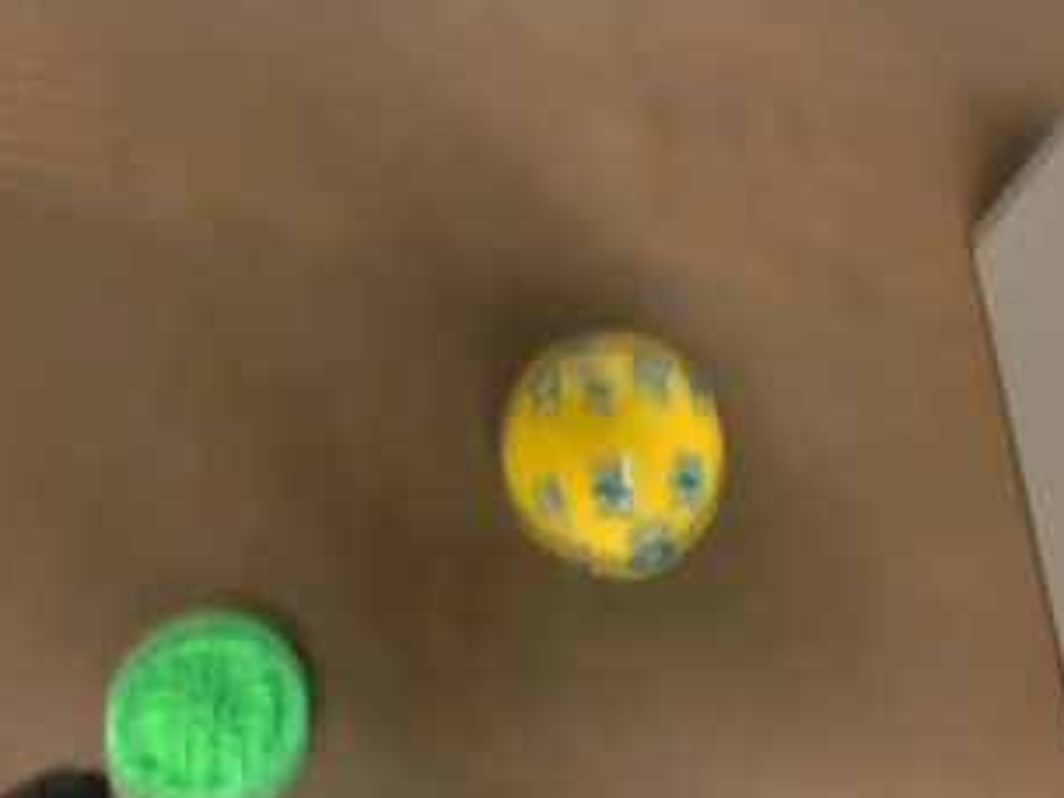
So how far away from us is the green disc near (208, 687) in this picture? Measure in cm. The green disc near (208, 687) sits 30.2 cm from the camera.
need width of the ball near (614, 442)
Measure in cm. The physical width of the ball near (614, 442) comes out to 6.2 cm.
